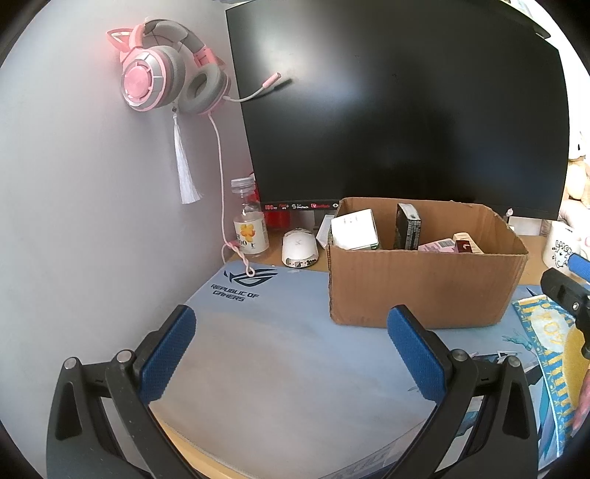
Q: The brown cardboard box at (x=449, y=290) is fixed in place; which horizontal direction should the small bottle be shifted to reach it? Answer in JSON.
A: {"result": "right"}
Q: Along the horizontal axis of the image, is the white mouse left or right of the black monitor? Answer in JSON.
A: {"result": "left"}
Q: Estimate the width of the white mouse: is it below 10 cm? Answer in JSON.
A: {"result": true}
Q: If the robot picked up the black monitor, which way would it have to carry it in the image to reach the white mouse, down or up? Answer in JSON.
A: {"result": "down"}
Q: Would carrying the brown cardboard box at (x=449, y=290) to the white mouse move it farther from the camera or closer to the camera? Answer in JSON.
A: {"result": "farther"}
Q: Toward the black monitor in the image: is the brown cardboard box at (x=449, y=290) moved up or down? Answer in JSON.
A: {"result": "up"}
